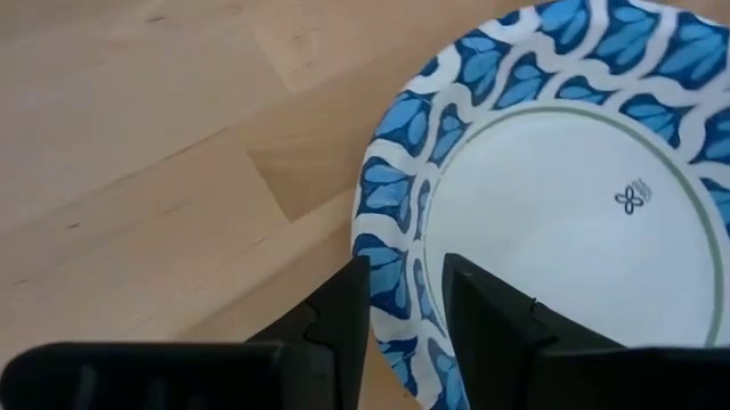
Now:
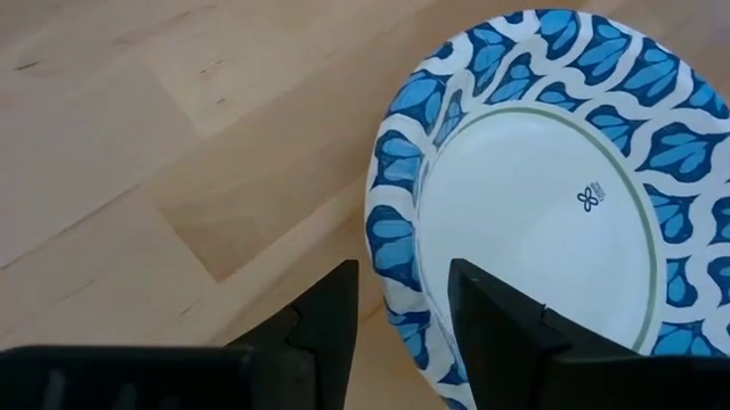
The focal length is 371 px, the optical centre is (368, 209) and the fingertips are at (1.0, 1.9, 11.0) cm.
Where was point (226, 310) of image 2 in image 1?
[295, 247]
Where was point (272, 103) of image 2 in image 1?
[353, 71]
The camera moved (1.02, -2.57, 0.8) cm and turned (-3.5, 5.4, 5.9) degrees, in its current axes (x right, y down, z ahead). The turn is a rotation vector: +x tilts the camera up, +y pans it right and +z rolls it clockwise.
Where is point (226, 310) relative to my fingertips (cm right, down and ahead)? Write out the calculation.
Match in image 1: (295, 247)
Lens distortion: small
Without the rotation = (295, 247) rotated by (3.5, -5.4, -5.9) degrees = (262, 234)
Parallax in y = 234 − 310 = -76 px
Pixels from centre = 234 − 209 = 25 px
Depth = (focal length × move down − pixels from centre × move ahead) ÷ parallax = (371 × (-2.57) − 25 × 0.8) ÷ (-76) = (-953.47 − 20) ÷ (-76) = -973.47 ÷ (-76) = 12.8 cm
Right of the camera = (x − centre x) × depth ÷ focal length = (226 − 368) × 12.8 ÷ 371 = -4.9 cm
Down from the camera = (y − centre y) × depth ÷ focal length = (310 − 209) × 12.8 ÷ 371 = 3.5 cm
Offset = (right, down, depth) − fingertips = (-4.9, 3.5, 12.8) − (1.0, 1.9, 11.0) = (-5.9, 1.6, 1.8) cm
Would closing now pinch that exact spot? no
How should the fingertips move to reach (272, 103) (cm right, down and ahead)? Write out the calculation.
Match in image 1: (353, 71)
Lens distortion: small
Without the rotation = (353, 71) rotated by (3.5, -5.4, -5.9) degrees = (301, 47)
Parallax in y = 47 − 103 = -56 px
Pixels from centre = 47 − 209 = -162 px
Depth = (focal length × move down − pixels from centre × move ahead) ÷ parallax = (371 × (-2.57) − (-162) × 0.8) ÷ (-56) = (-953.47 − (-129.6)) ÷ (-56) = -823.87 ÷ (-56) = 14.7 cm
Right of the camera = (x − centre x) × depth ÷ focal length = (272 − 368) × 14.7 ÷ 371 = -3.8 cm
Down from the camera = (y − centre y) × depth ÷ focal length = (103 − 209) × 14.7 ÷ 371 = -4.2 cm
Offset = (right, down, depth) − fingertips = (-3.8, -4.2, 14.7) − (1.0, 1.9, 11.0) = (-4.8, -6.1, 3.7) cm
Would closing now pinch that exact spot? no
